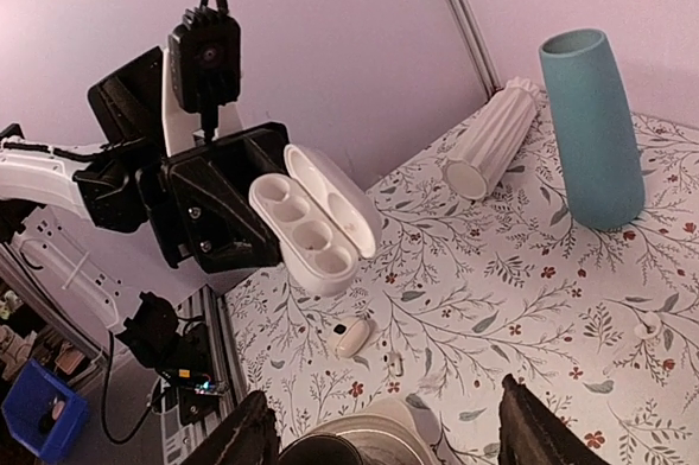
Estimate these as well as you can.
The side of the gripper that the teal cup is on is the right.
The side of the gripper that the charging case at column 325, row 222 is on is the left.
Ignoring sideways offset, the teal cup is ahead of the fingertips along the gripper's pointing direction by 0.29m.
The approach-axis offset between the TCP and the charging case is 0.09m.
